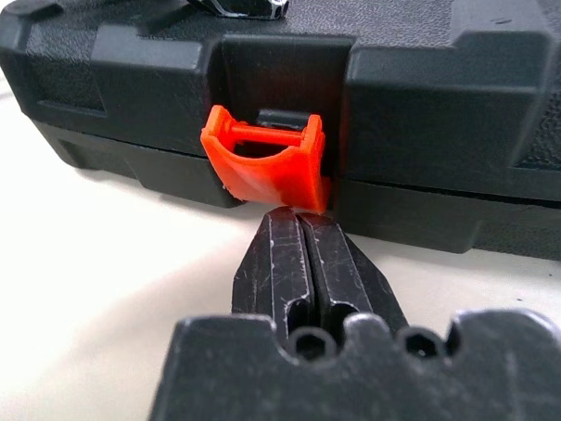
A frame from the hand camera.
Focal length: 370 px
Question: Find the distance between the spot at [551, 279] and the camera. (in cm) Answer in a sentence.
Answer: The camera is separated from the spot at [551, 279] by 10.3 centimeters.

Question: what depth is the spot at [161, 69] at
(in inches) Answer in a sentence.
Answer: The camera sees the spot at [161, 69] at a depth of 3.6 inches.

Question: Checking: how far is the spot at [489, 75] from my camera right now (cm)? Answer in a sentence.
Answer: The z-distance from the camera to the spot at [489, 75] is 6.9 centimeters.

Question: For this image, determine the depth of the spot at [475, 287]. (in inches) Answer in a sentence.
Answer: From where the picture was taken, the spot at [475, 287] is about 4.1 inches away.

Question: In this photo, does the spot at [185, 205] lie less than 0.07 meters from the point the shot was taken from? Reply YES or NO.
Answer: NO

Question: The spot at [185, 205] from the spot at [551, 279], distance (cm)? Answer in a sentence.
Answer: The real-world distance between the spot at [185, 205] and the spot at [551, 279] is approximately 12.0 centimeters.

